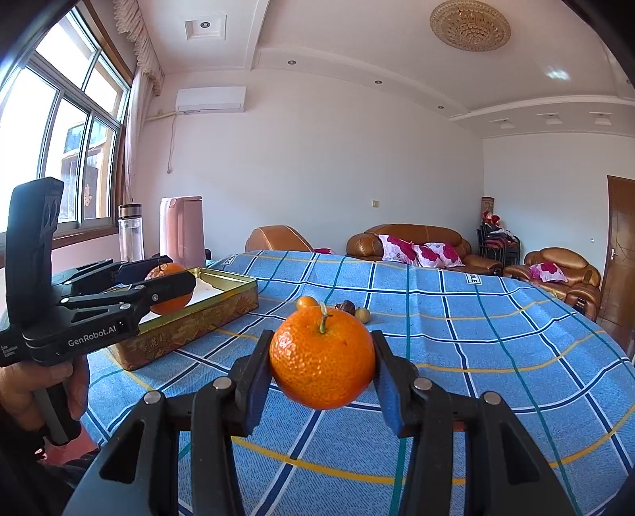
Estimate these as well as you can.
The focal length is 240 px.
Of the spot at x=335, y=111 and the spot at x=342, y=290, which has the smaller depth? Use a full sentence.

Of the spot at x=335, y=111 and the spot at x=342, y=290, the lower depth value goes to the spot at x=342, y=290.

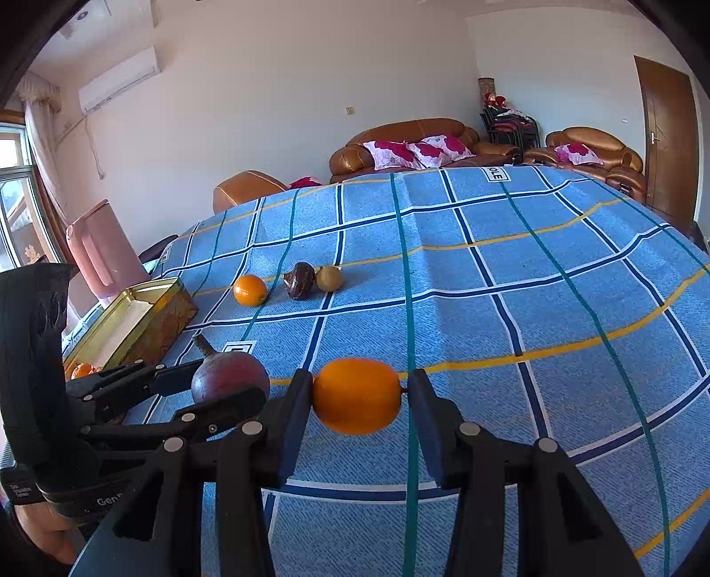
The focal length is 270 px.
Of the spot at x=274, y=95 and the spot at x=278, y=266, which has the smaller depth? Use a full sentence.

Of the spot at x=274, y=95 and the spot at x=278, y=266, the lower depth value goes to the spot at x=278, y=266.

